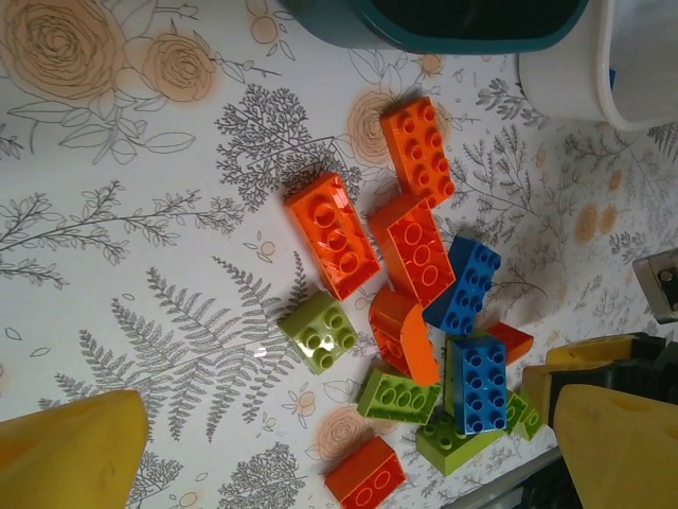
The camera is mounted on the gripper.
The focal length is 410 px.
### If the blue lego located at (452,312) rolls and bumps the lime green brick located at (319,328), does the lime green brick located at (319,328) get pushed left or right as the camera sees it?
left

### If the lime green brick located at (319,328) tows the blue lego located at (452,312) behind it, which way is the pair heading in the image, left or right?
left

